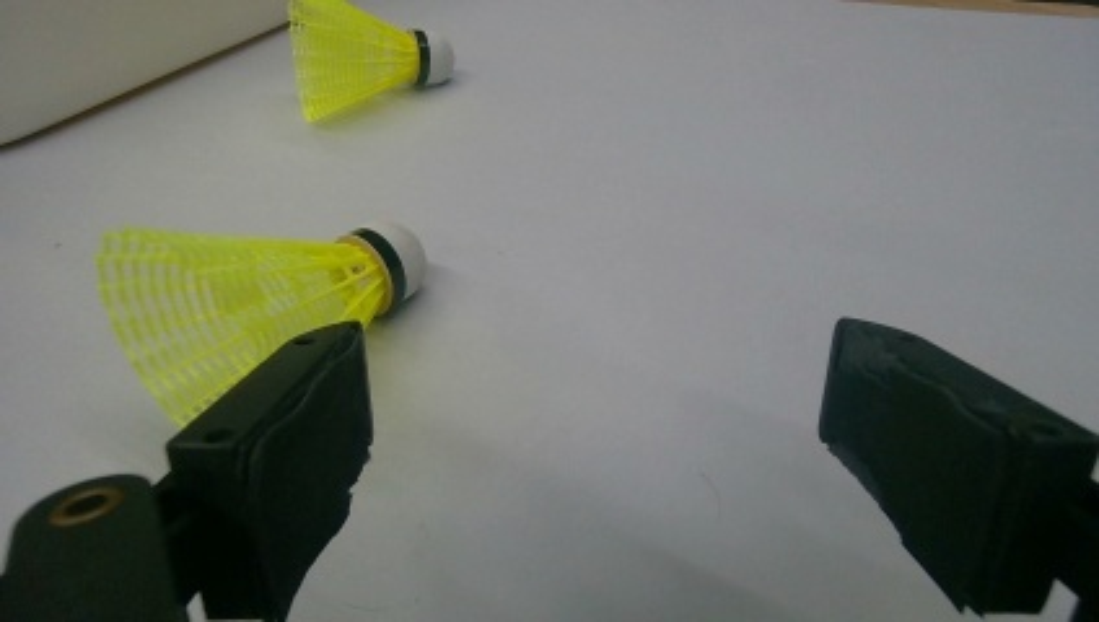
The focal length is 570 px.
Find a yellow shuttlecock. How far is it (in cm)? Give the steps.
Pixel: (361, 58)
Endpoints: (297, 61), (443, 40)
Size in the image = √((443 − 297)² + (61 − 40)²) = 148 px
Actual size ≈ 7.3 cm
Distance from the camera = focal length × actual size / size in the image = 570 × 7.3 / 148 = 28.1 cm
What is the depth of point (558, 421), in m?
0.15
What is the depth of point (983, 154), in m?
0.23
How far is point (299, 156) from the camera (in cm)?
26.1
